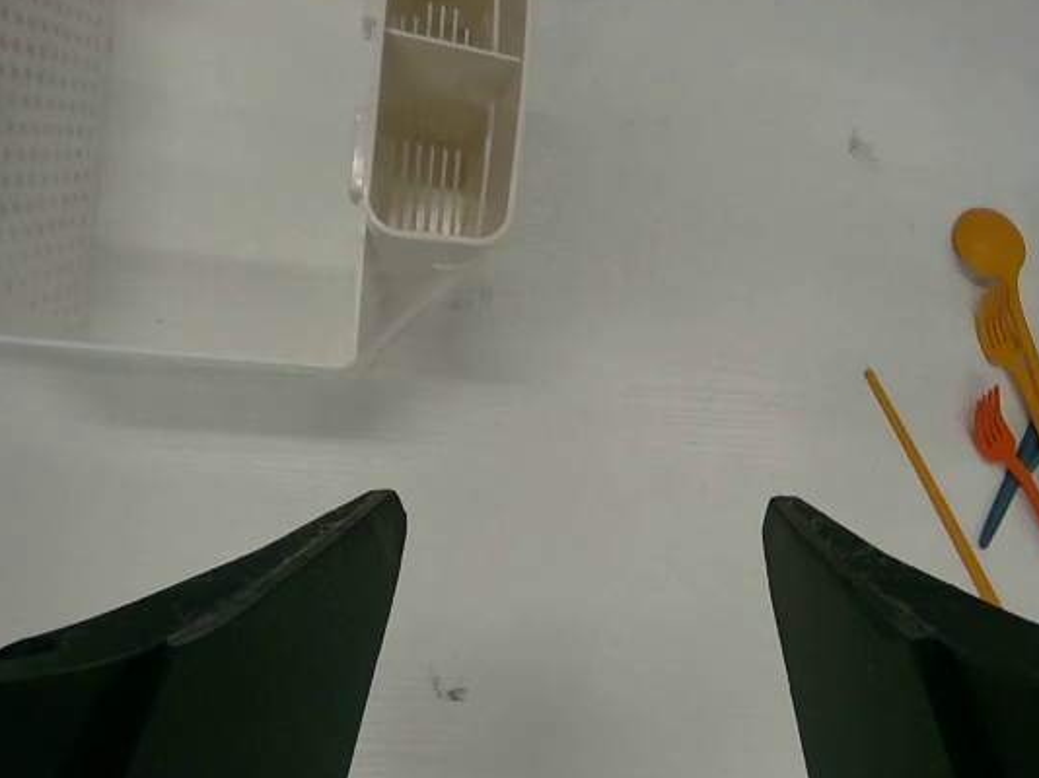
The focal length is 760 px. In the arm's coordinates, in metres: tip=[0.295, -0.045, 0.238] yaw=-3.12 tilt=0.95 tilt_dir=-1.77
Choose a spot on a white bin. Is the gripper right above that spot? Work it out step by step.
White bin: pixel (197, 94)
Going straight down, the gripper lands at: (468, 474)
Gap right in the picture: about -0.120 m
Gap up in the picture: about 0.168 m
Picture right, in the arm's axes = (cos(yaw), sin(yaw)) = (cos(-3.12), sin(-3.12)) = (-1.000, -0.022)
Picture up, in the arm's axes = (-sin(yaw), cos(yaw)) = (0.022, -1.000)
Move = gap right * picture right + gap up * picture up = -0.120 * (-1.000, -0.022) + 0.168 * (0.022, -1.000) = (0.124, -0.165) m
Goal = tip + move = (0.295, -0.045) + (0.124, -0.165) = (0.419, -0.210) m
Distance to move = sqrt(0.124^2 + (-0.165)^2) = 0.206 m
Lined up (within 0.02 m)? 0.206 >= 0.02, so no
